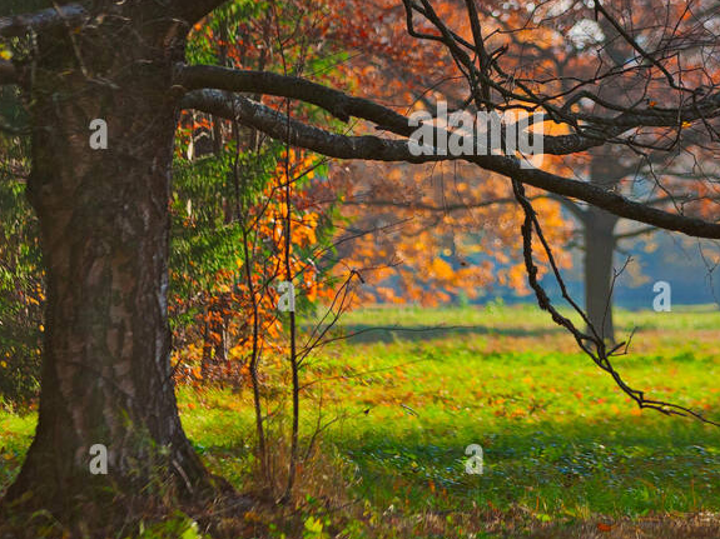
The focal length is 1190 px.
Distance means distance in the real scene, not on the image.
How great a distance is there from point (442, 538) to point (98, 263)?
274 cm

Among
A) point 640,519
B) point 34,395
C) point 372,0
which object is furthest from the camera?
point 372,0

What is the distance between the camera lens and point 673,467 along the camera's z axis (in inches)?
439

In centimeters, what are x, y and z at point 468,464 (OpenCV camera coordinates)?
(96, 171, 1053)

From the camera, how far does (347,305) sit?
9.12 m

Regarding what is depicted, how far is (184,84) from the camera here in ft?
23.7

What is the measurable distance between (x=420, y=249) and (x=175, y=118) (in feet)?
62.8

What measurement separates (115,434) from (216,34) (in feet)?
24.6

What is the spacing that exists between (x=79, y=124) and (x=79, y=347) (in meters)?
1.30

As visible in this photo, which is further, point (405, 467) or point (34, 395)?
point (34, 395)

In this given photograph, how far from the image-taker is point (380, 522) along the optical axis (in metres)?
7.99

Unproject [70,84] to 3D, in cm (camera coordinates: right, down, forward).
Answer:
(-167, -108, 706)

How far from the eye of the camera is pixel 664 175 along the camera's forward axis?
2639 centimetres

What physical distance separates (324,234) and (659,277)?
201 ft

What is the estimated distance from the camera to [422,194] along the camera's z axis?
25.0 m

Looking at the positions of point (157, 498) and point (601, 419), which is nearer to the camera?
point (157, 498)

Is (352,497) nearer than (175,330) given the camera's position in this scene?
Yes

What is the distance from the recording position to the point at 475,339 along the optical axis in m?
26.4

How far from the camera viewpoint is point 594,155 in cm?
2337

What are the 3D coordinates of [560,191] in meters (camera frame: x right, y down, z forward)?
(1.09, -0.42, 6.41)

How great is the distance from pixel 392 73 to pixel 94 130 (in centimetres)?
1492

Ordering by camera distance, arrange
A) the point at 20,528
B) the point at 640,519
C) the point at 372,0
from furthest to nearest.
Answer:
1. the point at 372,0
2. the point at 640,519
3. the point at 20,528

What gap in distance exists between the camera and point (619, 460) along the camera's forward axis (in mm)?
11474
